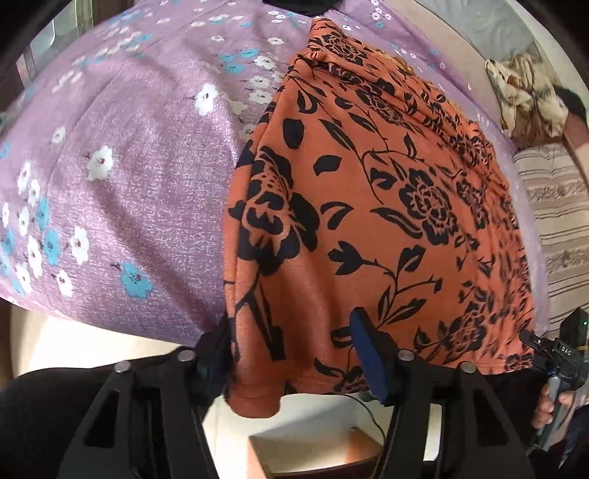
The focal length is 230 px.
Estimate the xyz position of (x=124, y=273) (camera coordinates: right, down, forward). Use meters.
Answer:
(-0.092, 0.011, 0.098)

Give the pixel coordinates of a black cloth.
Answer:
[298,5]

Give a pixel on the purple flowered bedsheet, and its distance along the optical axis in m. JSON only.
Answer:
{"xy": [140, 184], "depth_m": 0.102}

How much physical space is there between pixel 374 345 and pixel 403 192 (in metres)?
0.123

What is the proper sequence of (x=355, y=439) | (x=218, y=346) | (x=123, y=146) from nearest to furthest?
1. (x=218, y=346)
2. (x=123, y=146)
3. (x=355, y=439)

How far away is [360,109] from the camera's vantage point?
169mm

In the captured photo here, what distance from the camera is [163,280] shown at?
10.3 cm

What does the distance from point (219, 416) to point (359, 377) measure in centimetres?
52.3

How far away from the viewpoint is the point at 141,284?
0.101 metres

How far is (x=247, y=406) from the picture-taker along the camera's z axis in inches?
3.43

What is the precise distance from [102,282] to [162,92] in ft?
0.455

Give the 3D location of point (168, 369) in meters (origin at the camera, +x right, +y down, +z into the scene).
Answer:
(-0.042, 0.039, 0.060)

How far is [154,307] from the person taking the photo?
10.5 cm

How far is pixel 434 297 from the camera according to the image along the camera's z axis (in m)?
0.146

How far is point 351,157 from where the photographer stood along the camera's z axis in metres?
0.142

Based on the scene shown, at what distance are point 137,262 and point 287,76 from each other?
18.0 cm

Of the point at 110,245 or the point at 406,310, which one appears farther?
the point at 406,310

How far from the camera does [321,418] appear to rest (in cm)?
48.4

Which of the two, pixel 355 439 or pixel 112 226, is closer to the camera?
pixel 112 226
